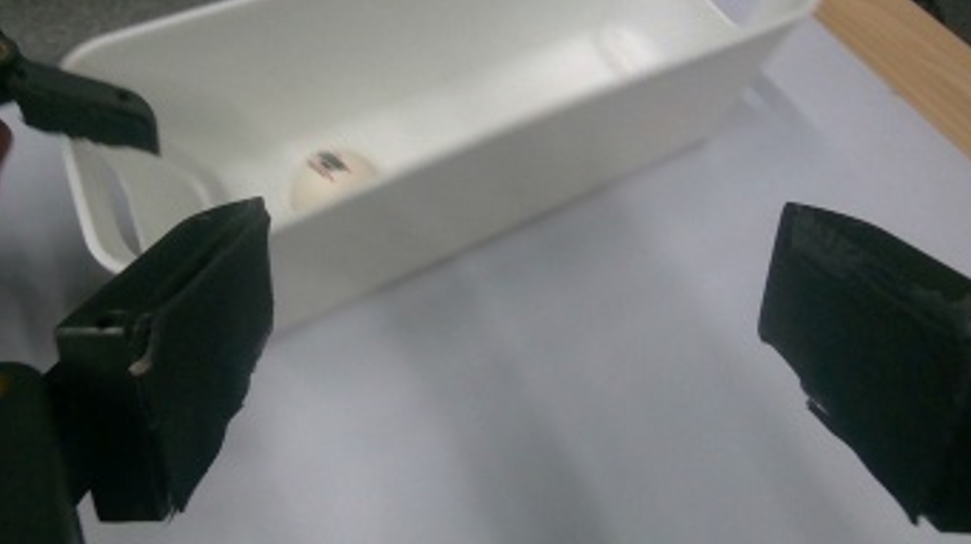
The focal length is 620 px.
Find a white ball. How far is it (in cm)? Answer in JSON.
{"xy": [337, 169], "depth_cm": 27.5}
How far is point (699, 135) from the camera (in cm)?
30.0
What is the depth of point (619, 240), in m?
0.29
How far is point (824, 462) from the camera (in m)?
0.24
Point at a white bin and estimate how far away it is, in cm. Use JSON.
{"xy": [525, 52], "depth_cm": 33.3}
